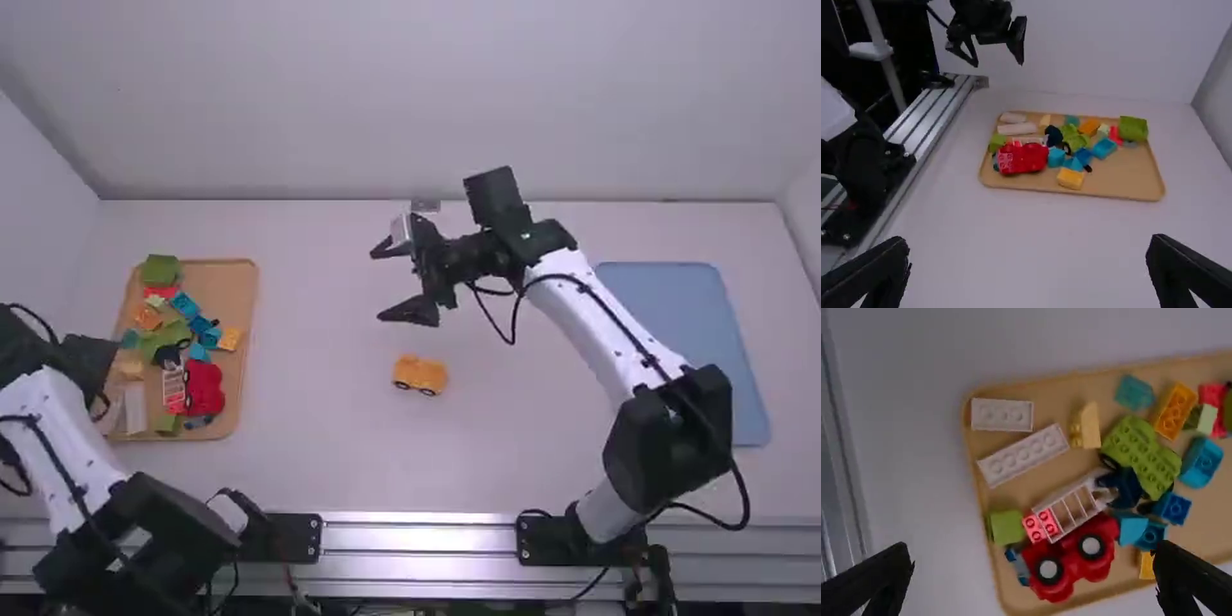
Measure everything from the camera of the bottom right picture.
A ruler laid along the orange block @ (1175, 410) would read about seven centimetres.
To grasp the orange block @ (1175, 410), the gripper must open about four centimetres.
